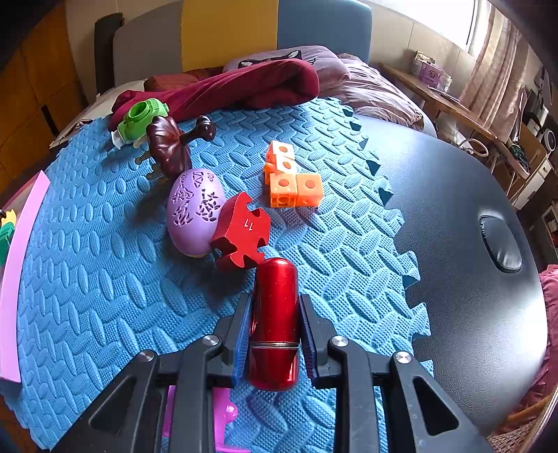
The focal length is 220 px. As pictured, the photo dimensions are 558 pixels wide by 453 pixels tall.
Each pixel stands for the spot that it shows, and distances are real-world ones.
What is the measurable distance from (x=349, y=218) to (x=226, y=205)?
96mm

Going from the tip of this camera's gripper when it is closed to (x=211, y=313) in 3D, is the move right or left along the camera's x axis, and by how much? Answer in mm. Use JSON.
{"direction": "left", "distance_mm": 39}

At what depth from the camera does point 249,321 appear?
0.100 meters

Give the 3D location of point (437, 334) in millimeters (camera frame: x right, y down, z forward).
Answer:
(123, 69, 116)

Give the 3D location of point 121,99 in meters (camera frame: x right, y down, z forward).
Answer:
(-0.281, -0.264, 0.249)

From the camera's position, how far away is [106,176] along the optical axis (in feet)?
0.597

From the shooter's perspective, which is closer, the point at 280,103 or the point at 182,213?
the point at 182,213

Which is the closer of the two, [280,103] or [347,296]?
[347,296]

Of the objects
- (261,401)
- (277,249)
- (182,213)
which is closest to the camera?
(261,401)

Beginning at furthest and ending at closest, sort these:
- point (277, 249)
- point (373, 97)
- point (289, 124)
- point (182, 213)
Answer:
point (373, 97)
point (289, 124)
point (277, 249)
point (182, 213)

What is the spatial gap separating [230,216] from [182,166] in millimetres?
77

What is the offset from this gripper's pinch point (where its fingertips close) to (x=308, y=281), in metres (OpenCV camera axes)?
(0.021, -0.012, 0.007)

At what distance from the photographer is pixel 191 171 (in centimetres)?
14.7

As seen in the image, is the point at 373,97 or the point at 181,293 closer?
the point at 181,293

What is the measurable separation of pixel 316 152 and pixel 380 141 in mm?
115

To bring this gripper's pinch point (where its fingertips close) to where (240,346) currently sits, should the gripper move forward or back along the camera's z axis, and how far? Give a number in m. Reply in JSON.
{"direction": "back", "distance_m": 0.050}

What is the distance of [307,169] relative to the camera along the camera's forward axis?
0.191 meters

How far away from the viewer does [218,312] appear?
0.121 metres

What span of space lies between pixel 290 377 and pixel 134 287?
116 millimetres

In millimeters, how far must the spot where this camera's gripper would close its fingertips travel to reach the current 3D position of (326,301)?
32

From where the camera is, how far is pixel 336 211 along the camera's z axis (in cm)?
16.6

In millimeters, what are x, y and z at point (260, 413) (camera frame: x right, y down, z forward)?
(-8, 95, 91)

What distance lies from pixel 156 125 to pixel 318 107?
243 millimetres

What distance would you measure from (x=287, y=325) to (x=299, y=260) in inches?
2.08

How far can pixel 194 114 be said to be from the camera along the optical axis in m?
0.232

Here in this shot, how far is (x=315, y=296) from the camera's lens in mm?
131

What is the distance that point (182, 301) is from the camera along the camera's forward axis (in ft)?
0.403
